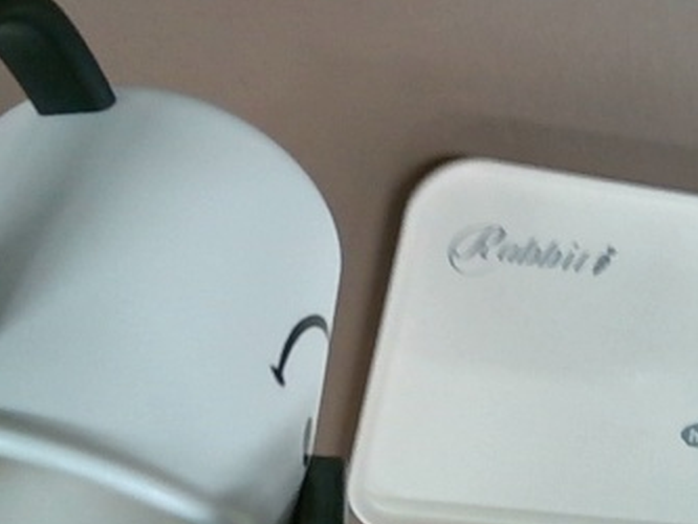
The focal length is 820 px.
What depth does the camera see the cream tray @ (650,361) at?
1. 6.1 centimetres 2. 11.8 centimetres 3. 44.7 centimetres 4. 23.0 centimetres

3

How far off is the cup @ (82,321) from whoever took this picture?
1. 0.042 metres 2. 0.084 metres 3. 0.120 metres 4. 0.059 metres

3

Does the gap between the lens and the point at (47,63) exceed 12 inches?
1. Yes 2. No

2

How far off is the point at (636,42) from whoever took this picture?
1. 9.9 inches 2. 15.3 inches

2

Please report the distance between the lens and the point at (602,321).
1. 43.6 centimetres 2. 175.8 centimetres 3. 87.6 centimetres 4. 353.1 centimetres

1

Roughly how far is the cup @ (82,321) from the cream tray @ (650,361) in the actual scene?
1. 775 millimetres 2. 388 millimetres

2

